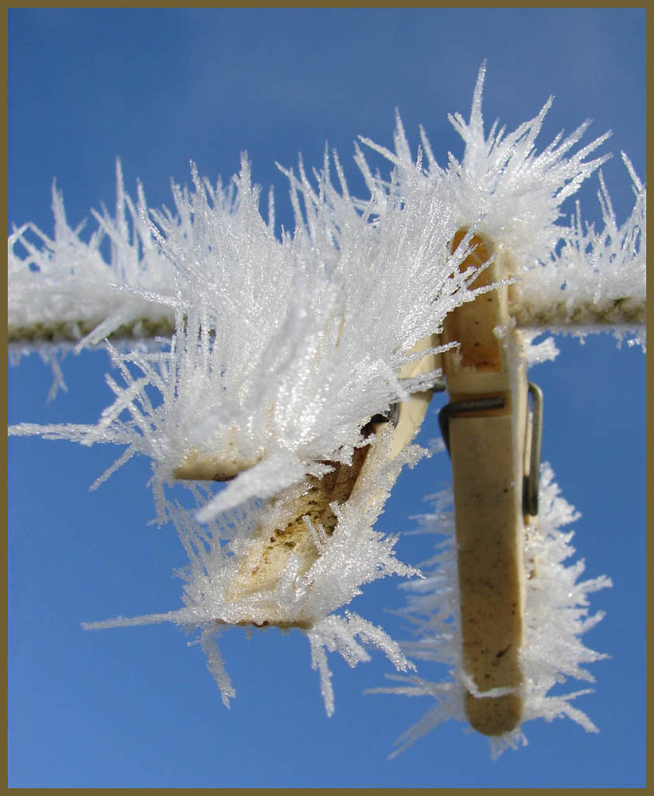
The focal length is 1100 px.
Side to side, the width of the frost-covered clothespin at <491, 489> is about 11 millimetres.
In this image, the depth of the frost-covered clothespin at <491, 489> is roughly 163 millimetres.
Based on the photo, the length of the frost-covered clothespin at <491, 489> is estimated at 73 millimetres.
